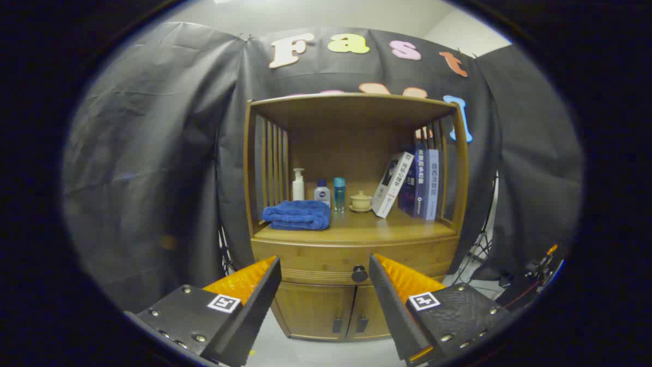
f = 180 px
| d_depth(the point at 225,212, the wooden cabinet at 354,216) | 16.3 cm |
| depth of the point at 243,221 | 75.8 cm |
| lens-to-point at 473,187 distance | 73.6 cm |
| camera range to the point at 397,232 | 41.9 cm |
